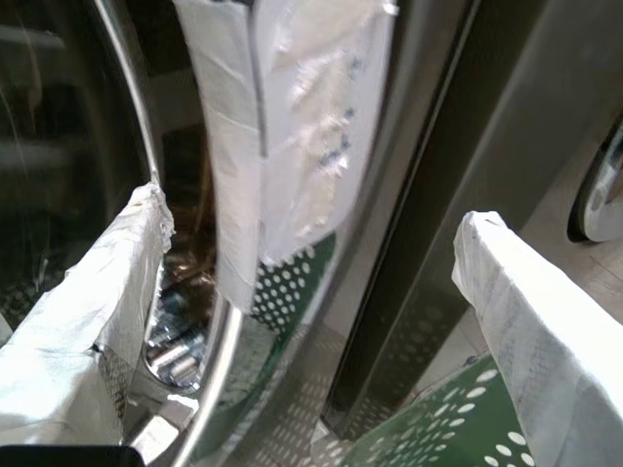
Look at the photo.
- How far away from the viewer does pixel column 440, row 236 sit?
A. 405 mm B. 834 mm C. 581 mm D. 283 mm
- D. 283 mm
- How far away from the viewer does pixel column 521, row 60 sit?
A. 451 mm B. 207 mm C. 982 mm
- B. 207 mm
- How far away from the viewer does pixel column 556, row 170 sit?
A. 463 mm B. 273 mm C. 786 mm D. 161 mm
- B. 273 mm
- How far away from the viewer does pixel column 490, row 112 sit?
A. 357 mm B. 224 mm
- B. 224 mm
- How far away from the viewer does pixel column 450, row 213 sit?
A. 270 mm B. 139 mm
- A. 270 mm
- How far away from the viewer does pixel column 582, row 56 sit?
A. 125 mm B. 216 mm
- B. 216 mm
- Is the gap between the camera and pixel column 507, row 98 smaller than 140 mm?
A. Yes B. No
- B. No
